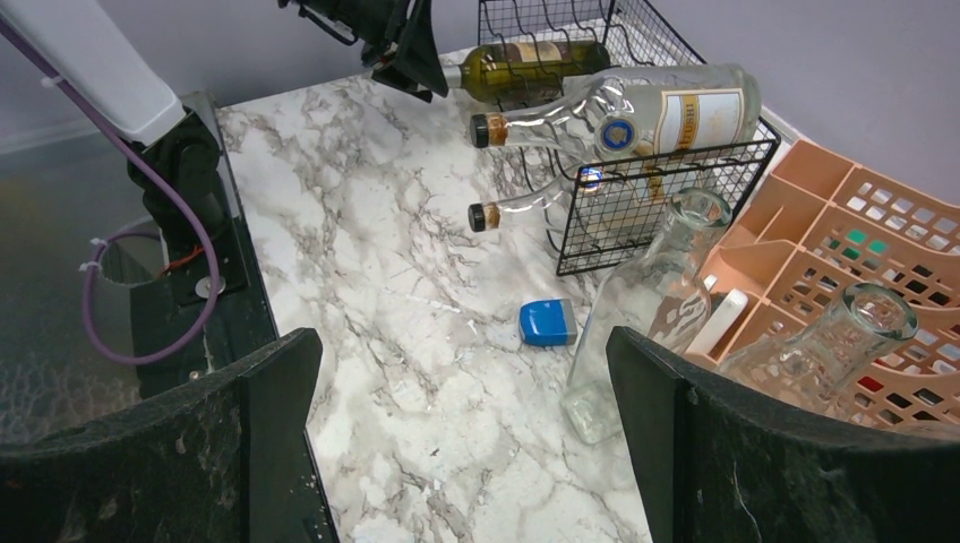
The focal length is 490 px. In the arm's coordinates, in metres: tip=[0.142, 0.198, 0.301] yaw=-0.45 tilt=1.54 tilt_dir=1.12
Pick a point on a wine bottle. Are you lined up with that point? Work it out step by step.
Wine bottle: at (644, 110)
Spot straight below the gripper: (465, 531)
Error right in the picture ≈ 0.142 m
Error up in the picture ≈ 0.283 m
Picture right, in the arm's axes = (cos(yaw), sin(yaw)) = (cos(-0.45), sin(-0.45)) = (0.900, -0.435)
Picture up, in the arm's axes = (-sin(yaw), cos(yaw)) = (0.435, 0.900)
Move = error right * picture right + error up * picture up = 0.142 * (0.900, -0.435) + 0.283 * (0.435, 0.900) = (0.251, 0.193) m
Goal = tip + move = (0.142, 0.198) + (0.251, 0.193) = (0.393, 0.391) m
Distance to move = sqrt(0.251^2 + 0.193^2) = 0.317 m
Lined up (within 0.02 m)? 0.317 >= 0.02, so no
